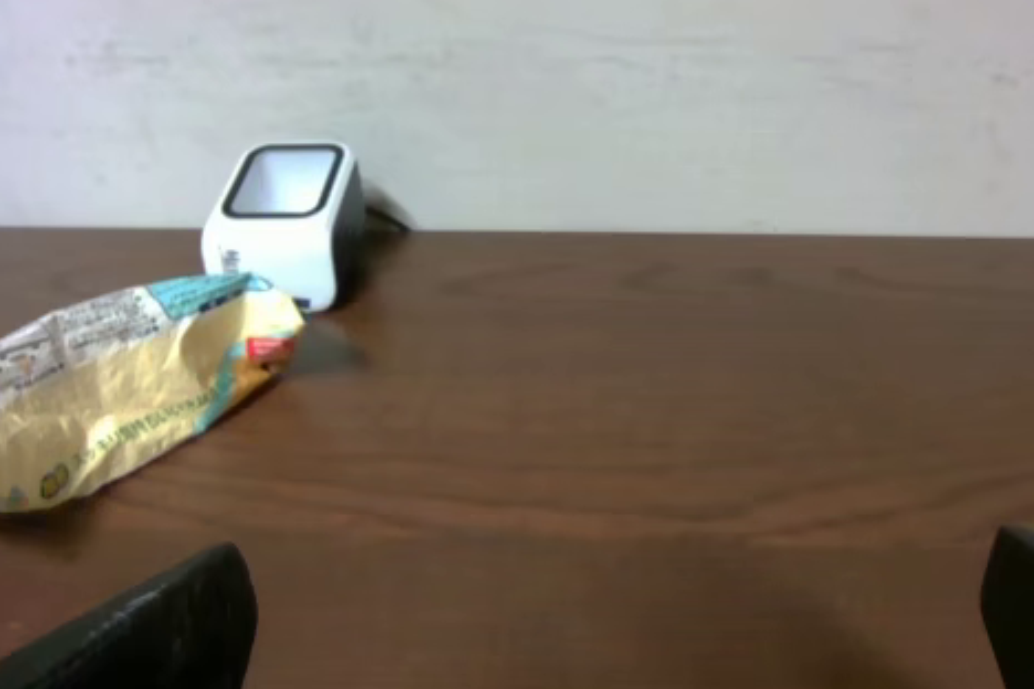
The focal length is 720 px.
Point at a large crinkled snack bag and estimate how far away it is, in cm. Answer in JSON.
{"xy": [118, 376], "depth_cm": 34.6}
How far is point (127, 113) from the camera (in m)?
0.57
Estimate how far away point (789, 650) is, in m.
0.27
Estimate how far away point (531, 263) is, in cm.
55.8
